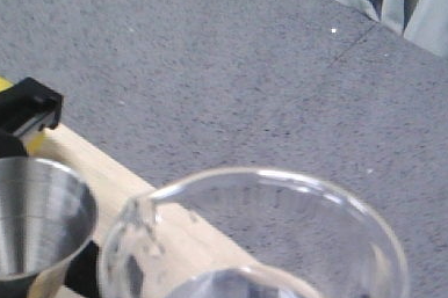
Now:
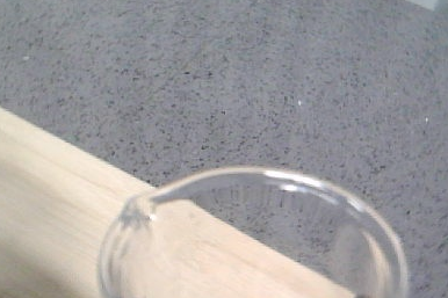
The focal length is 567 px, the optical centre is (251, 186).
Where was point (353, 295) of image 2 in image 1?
moved
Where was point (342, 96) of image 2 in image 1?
[409, 169]
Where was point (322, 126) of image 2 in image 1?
[389, 198]
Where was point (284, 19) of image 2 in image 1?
[358, 84]
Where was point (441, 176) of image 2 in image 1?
out of view
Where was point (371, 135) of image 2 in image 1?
[435, 211]
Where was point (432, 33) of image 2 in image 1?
out of view
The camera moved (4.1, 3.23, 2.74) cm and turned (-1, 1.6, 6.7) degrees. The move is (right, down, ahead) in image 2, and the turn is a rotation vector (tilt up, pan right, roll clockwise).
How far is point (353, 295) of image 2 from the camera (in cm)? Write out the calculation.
Same point in image 1: it moved, so can't triangulate
Estimated depth ~ 13.1 cm
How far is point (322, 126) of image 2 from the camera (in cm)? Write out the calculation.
Same point in image 1: (389, 198)
Lens distortion: small
With the camera's turn undone = (389, 198) rotated by (1, -1.6, -6.7) degrees = (372, 173)
Shift in x = 372 - 322 = 50 px
Pixels from centre = 372 - 251 = 121 px
Depth = (focal length * move right - pixels from centre * move ahead) / shift = (567 * 4.1 - 121 * 2.74) / 50 = (2324.7 - 331.54) / 50 = 1993.16 / 50 = 39.9 cm
